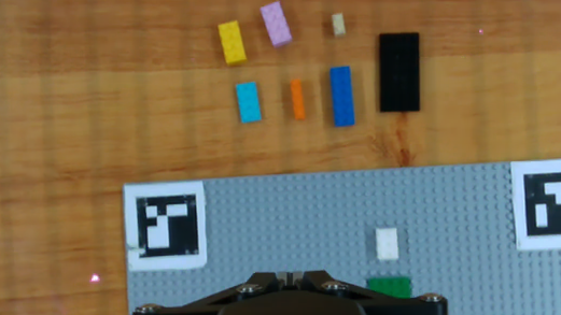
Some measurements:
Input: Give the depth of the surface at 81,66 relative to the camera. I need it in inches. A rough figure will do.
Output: 16 inches
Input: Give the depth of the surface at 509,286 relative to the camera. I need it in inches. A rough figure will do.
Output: 15 inches
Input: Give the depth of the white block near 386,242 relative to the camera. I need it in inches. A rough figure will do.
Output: 15 inches
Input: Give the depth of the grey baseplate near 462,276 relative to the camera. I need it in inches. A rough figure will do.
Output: 15 inches
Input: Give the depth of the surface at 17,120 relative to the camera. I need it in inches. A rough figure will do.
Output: 17 inches
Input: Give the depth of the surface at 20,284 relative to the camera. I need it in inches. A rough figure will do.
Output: 17 inches
